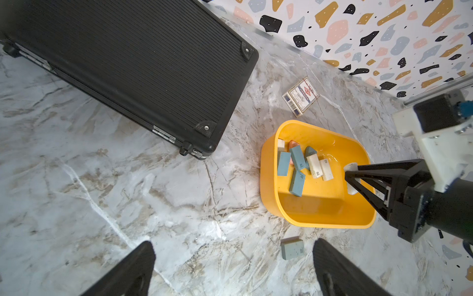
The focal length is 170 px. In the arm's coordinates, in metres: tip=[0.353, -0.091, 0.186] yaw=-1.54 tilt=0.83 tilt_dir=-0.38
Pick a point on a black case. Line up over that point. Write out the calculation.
Black case: at (127, 63)
Spot straight below the gripper: (187, 221)
Error right in the image ≈ -0.095 m
Error up in the image ≈ 0.180 m
Image right, in the arm's axes = (cos(yaw), sin(yaw)) = (cos(-1.54), sin(-1.54)) = (0.031, -1.000)
Image up, in the arm's axes = (-sin(yaw), cos(yaw)) = (1.000, 0.031)
Move = error right · image right + error up · image up = -0.095 · (0.031, -1.000) + 0.180 · (1.000, 0.031) = (0.177, 0.101) m
Target = tip + move = (0.353, -0.091) + (0.177, 0.101) = (0.530, 0.010) m
Distance to move = √(0.177² + 0.101²) = 0.204 m
Lined up already (within 0.02 m)? 0.204 ≥ 0.02, so no
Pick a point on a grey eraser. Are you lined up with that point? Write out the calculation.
Grey eraser: at (292, 249)
Spot straight below the gripper: (187, 221)
Error right in the image ≈ 0.186 m
Error up in the image ≈ -0.049 m
Image right, in the arm's axes = (cos(yaw), sin(yaw)) = (cos(-1.54), sin(-1.54)) = (0.031, -1.000)
Image up, in the arm's axes = (-sin(yaw), cos(yaw)) = (1.000, 0.031)
Move = error right · image right + error up · image up = 0.186 · (0.031, -1.000) + (-0.049) · (1.000, 0.031) = (-0.043, -0.188) m
Target = tip + move = (0.353, -0.091) + (-0.043, -0.188) = (0.310, -0.279) m
Distance to move = √((-0.043)² + (-0.188)²) = 0.193 m
Lined up (within 0.02 m)? 0.193 ≥ 0.02, so no
